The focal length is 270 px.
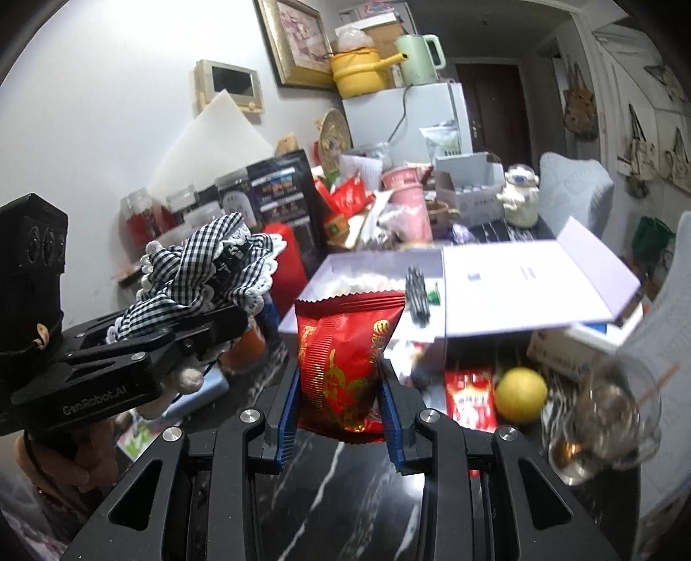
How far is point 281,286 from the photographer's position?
445 millimetres

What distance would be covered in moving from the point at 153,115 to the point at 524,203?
2.850 feet

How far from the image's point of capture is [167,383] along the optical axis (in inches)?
4.14

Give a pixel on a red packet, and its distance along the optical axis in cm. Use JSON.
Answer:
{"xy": [346, 345], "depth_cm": 9.8}

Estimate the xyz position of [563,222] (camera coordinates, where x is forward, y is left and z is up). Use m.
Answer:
(0.512, -0.605, 0.197)

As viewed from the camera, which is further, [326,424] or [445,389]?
[445,389]

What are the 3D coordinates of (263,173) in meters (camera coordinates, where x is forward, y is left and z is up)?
(0.459, 0.147, 0.232)

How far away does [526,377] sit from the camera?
206 millimetres

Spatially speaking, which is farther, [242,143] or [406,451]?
[242,143]

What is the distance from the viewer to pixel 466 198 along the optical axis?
1.916 ft

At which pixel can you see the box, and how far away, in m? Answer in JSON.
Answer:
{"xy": [328, 263], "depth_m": 0.522}

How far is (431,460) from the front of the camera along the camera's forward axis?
0.208 ft

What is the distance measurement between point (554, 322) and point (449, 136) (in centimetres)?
64.6

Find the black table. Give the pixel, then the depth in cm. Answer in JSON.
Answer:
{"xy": [346, 496], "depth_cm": 20.4}

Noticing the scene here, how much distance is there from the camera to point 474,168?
62.9cm

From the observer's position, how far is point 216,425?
0.994ft

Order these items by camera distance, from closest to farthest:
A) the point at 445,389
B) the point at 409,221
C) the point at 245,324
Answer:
the point at 245,324 → the point at 445,389 → the point at 409,221

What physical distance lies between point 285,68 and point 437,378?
0.95 m

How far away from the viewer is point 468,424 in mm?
228

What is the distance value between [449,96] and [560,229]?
66.5cm
